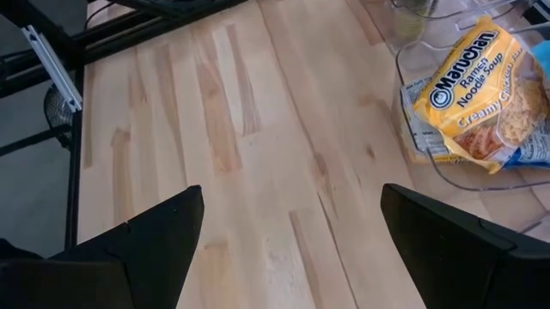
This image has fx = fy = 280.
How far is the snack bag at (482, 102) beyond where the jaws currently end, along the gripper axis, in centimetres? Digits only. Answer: 17.1
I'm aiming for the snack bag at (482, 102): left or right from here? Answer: right
